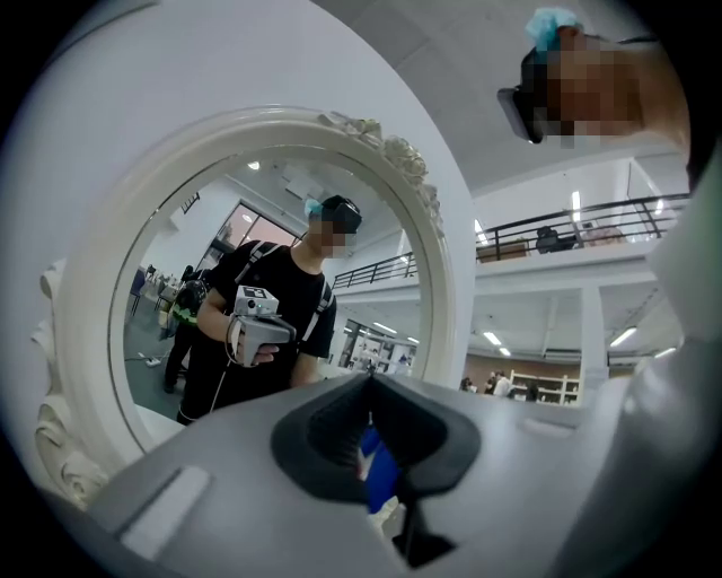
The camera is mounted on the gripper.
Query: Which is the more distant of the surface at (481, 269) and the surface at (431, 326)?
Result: I'd go with the surface at (481, 269).
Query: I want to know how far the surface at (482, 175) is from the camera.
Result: Maybe 279.8 cm.
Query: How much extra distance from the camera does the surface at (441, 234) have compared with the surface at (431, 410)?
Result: 24.1 cm farther.
